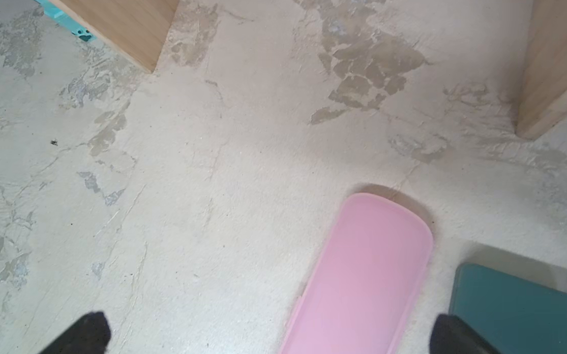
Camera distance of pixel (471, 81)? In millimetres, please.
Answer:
304 mm
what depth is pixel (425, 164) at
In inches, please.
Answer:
11.8 in
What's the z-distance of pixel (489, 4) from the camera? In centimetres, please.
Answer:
31.4 cm
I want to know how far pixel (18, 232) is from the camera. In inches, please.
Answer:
15.9 in
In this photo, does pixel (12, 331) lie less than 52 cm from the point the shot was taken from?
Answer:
Yes
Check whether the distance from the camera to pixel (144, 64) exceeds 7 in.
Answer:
Yes
